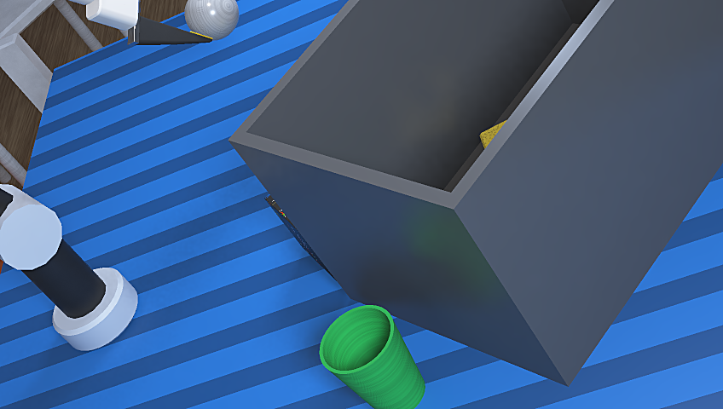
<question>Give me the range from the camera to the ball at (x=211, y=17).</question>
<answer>It's about 4.4 feet away.</answer>
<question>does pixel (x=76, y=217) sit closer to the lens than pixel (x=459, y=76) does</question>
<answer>no</answer>
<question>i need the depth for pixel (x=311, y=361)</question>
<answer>About 3.9 feet.</answer>
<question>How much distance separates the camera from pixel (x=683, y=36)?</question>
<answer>3.4 feet.</answer>
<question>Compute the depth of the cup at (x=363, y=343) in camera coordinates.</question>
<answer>The cup at (x=363, y=343) sits about 3.7 feet away.</answer>
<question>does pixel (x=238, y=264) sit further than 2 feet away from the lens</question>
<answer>yes</answer>
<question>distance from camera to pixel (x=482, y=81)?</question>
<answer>4.2 feet or so.</answer>
